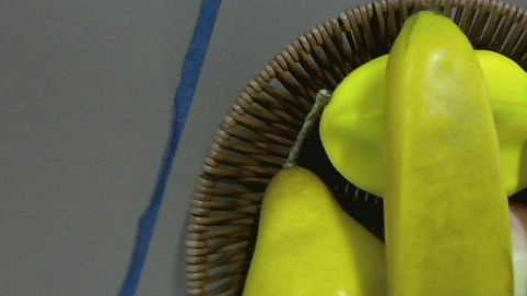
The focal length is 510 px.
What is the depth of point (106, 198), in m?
0.26
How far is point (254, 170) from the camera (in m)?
0.24
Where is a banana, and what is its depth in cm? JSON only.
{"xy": [447, 210], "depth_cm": 16.0}
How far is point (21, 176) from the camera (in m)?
0.26
